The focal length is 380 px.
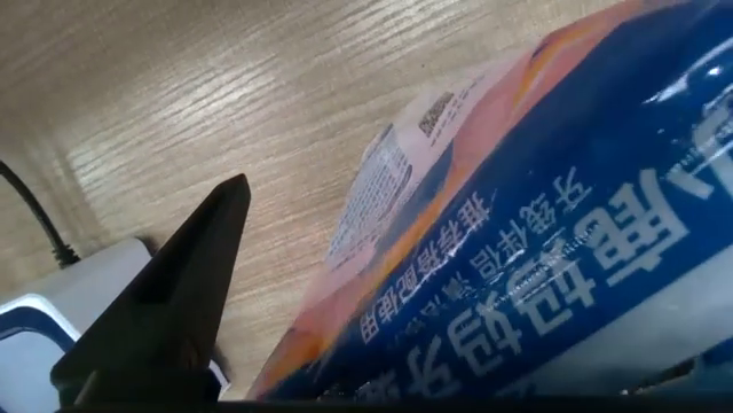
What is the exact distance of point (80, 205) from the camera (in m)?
0.221

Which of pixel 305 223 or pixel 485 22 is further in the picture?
pixel 305 223

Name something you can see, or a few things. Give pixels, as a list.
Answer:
- pack [515, 240]

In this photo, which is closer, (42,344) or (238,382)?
(42,344)

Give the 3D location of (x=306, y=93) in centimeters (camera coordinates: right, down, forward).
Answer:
(-2.9, -5.4, 18.3)

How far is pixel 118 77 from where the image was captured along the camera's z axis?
198 millimetres

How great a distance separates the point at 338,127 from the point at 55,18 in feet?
0.531

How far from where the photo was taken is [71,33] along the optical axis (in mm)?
197

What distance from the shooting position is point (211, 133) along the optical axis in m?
0.197

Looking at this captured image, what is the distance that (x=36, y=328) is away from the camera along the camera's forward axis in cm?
16.2

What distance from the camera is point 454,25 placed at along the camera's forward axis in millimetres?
165

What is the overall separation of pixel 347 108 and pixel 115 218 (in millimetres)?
154

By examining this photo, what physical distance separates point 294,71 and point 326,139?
0.117 ft

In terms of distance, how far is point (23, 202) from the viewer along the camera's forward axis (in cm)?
22.4

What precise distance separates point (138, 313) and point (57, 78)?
20.3cm

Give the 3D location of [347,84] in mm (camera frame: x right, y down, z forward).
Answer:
(-9, -57, 179)

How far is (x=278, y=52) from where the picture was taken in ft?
0.592
